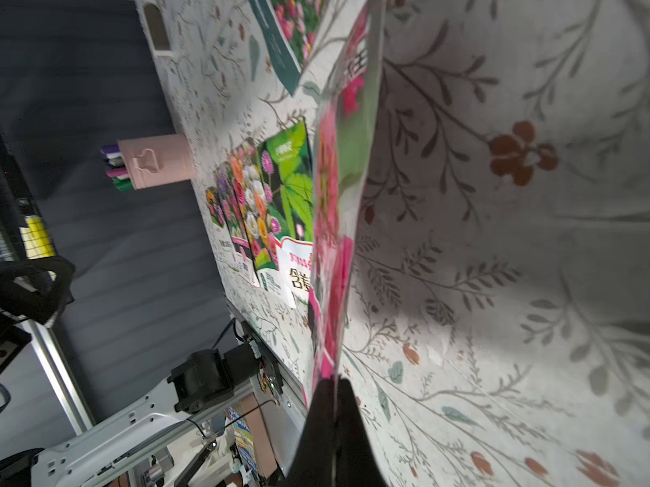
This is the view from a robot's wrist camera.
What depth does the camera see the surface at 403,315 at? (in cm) 15.5
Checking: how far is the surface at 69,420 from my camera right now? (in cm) 65.5
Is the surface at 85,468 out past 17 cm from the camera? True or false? true
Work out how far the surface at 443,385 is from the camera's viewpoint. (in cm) 14.3
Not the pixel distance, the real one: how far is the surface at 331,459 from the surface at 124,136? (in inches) 31.5
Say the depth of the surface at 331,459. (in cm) 6.2
